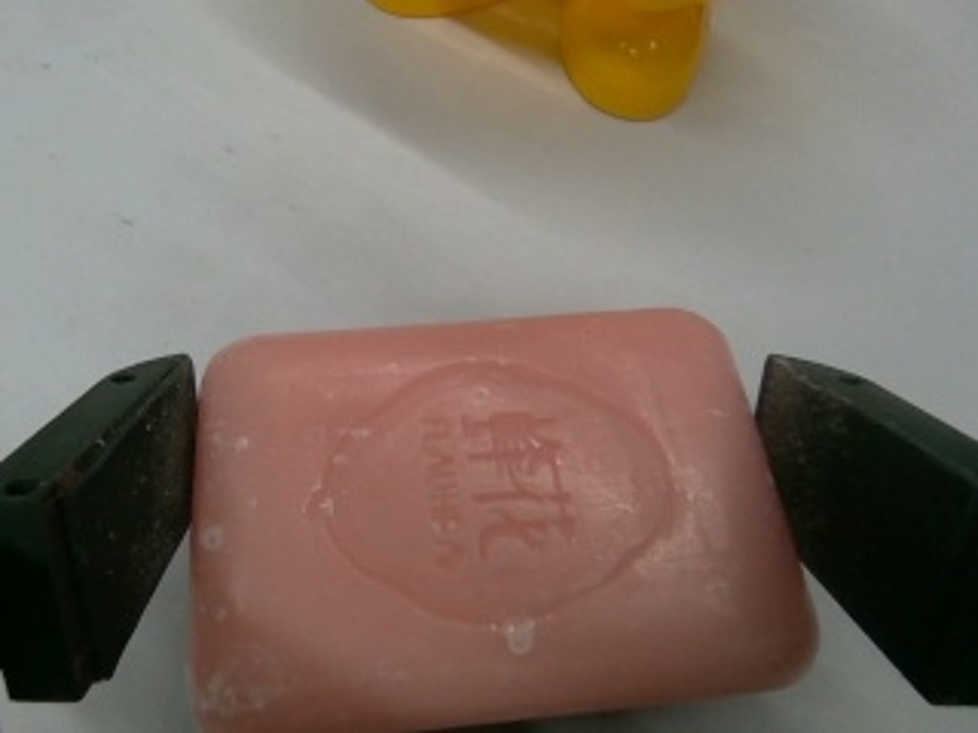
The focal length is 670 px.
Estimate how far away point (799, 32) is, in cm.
16.7
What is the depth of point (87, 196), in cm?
13.9
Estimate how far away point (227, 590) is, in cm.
7.1
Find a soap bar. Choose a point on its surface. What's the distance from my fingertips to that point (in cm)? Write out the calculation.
Where the fingertips would meet: at (470, 404), depth ≈ 11.2 cm
Soap bar: at (493, 542), depth ≈ 7.2 cm
Ahead = object depth - fingertip depth = 7.2 - 11.2 = -4.0 cm
Right of the fingertips ≈ -0.1 cm
Down from the fingertips ≈ 1.3 cm
Total distance = √(ahead² + right² + down²) = √((-4.0)² + (-0.1)² + 1.3²) = 4.2 cm
